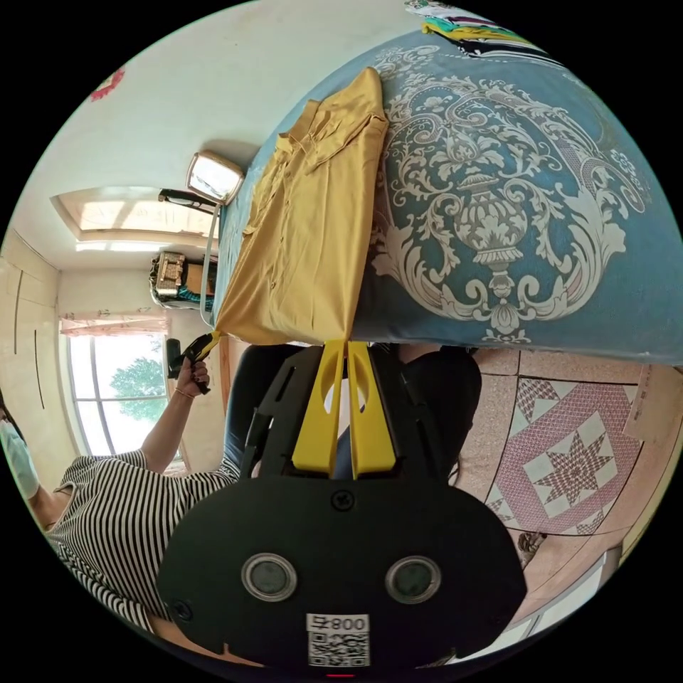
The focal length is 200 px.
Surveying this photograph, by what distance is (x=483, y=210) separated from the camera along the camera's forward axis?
0.17 m

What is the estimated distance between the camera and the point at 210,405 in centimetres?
354.8

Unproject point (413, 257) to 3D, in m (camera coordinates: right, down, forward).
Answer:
(0.095, -0.117, 0.239)

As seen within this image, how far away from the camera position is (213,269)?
2.75m

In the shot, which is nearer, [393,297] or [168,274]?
[393,297]

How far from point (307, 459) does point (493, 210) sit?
0.943 feet

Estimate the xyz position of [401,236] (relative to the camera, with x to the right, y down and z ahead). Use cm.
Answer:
(8.5, -15.4, 24.9)

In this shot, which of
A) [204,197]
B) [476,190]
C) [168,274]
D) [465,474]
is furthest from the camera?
[168,274]

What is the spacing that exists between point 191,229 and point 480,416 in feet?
11.22

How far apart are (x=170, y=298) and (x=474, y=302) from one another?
12.495 feet

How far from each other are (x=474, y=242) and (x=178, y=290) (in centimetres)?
360.6

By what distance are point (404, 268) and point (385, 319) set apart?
0.280 ft

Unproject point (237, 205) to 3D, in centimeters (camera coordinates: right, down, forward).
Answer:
(-74.0, -100.1, 110.0)

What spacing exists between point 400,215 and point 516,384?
78.7 centimetres

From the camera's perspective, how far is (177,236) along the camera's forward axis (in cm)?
196.1

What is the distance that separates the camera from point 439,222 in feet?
0.69

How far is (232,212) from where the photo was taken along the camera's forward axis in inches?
46.81

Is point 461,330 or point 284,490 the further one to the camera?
point 461,330

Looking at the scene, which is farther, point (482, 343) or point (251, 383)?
point (251, 383)

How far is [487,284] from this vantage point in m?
0.18

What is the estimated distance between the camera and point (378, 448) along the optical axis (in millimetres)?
64

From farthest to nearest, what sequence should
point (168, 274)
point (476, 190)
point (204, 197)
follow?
point (168, 274), point (204, 197), point (476, 190)

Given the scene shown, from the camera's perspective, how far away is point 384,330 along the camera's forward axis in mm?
323
